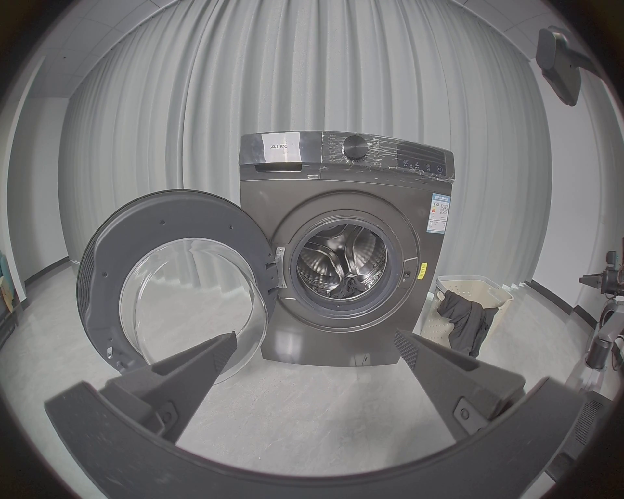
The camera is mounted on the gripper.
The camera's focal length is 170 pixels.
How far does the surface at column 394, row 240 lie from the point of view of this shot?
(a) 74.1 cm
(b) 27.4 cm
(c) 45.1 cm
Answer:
(c) 45.1 cm
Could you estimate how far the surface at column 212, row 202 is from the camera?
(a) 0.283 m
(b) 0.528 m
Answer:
(a) 0.283 m
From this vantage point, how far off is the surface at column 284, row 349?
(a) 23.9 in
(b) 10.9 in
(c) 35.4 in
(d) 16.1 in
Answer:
(a) 23.9 in
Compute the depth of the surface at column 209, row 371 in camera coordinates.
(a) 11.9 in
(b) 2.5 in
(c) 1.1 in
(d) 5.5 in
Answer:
(b) 2.5 in
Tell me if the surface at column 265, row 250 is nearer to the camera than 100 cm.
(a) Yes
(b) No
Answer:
(a) Yes
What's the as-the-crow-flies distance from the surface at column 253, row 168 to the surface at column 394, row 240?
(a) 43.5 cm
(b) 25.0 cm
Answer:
(a) 43.5 cm
